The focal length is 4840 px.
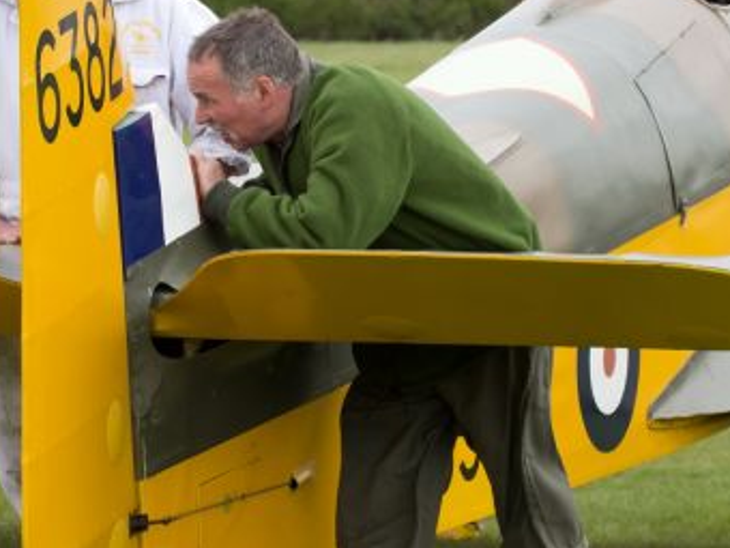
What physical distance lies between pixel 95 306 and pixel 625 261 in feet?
3.93

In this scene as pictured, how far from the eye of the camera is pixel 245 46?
33.5ft

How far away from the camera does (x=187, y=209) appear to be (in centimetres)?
1014

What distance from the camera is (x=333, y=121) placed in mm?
10194

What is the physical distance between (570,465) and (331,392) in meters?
1.86

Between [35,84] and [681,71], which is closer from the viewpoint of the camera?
[35,84]

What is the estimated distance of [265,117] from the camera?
1026 cm

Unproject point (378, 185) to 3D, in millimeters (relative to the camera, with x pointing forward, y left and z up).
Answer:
(10171, -29, 185)

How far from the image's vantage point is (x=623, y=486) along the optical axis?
18.9 meters

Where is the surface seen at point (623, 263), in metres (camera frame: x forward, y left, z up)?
(8.73, -0.47, 0.02)

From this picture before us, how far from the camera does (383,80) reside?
412 inches

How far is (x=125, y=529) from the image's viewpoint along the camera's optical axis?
31.6 ft

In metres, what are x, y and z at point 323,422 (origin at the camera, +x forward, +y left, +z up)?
(11.02, 0.10, -0.34)

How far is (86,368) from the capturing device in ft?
30.6

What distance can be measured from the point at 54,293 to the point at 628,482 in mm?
10158

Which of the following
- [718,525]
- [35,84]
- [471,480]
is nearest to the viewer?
[35,84]

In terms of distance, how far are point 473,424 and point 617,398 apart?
243 cm

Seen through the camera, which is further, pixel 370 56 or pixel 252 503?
pixel 370 56

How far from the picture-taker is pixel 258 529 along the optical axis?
1051 cm

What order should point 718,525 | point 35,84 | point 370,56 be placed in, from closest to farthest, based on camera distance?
point 35,84
point 718,525
point 370,56

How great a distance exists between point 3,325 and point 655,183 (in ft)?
13.2

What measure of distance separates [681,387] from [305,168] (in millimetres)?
3589

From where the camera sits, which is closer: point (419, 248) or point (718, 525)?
point (419, 248)
